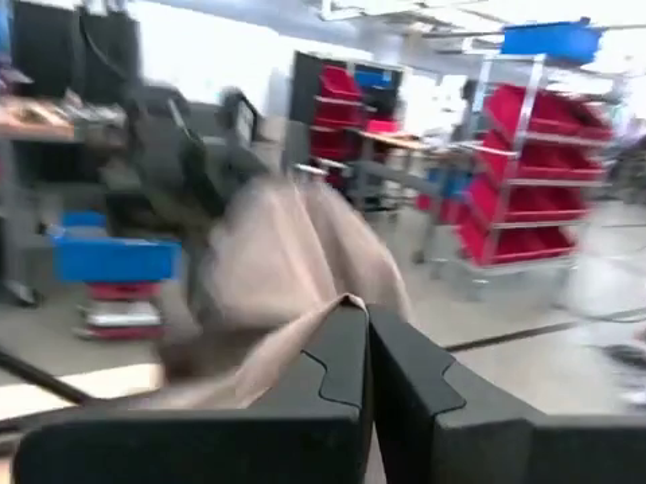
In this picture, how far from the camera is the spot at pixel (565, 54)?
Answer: approximately 2862 millimetres
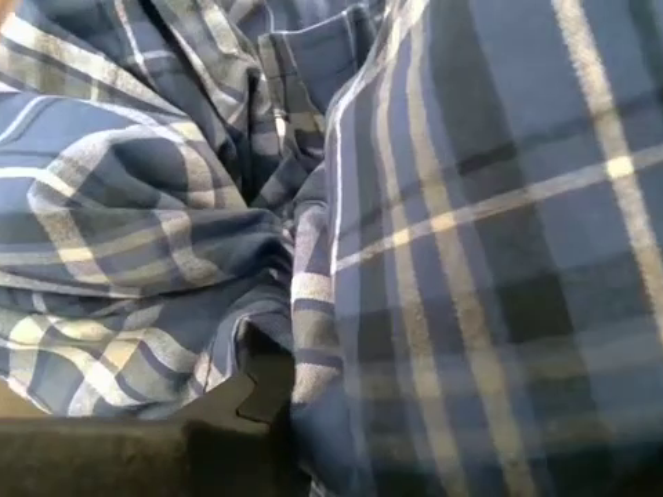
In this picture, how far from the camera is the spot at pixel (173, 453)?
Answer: approximately 35 millimetres
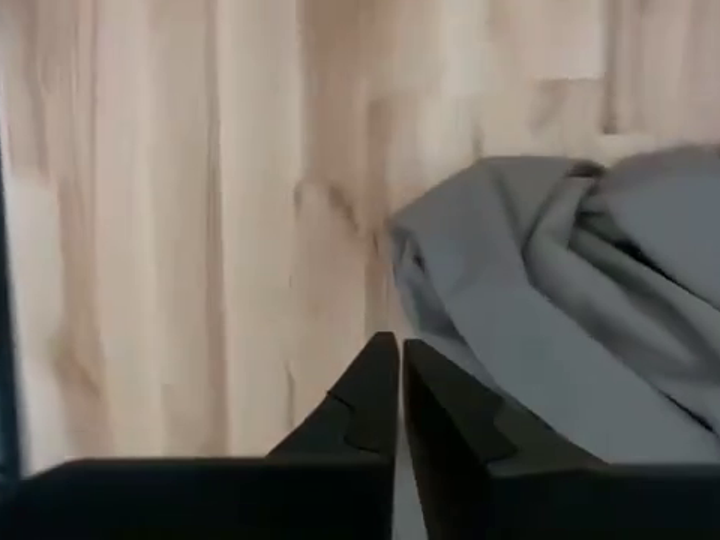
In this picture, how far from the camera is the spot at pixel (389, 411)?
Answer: approximately 70 millimetres
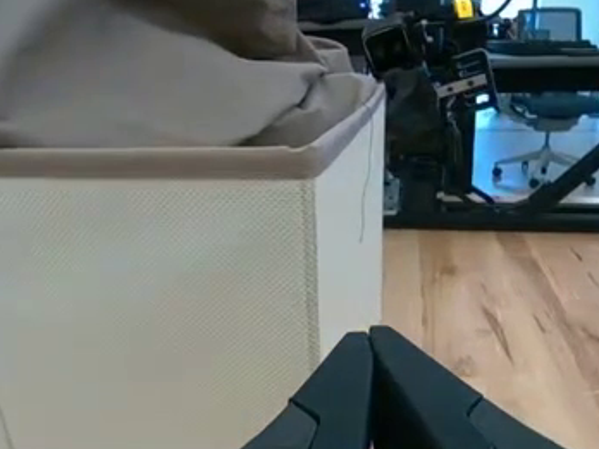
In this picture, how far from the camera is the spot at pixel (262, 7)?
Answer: approximately 290 millimetres
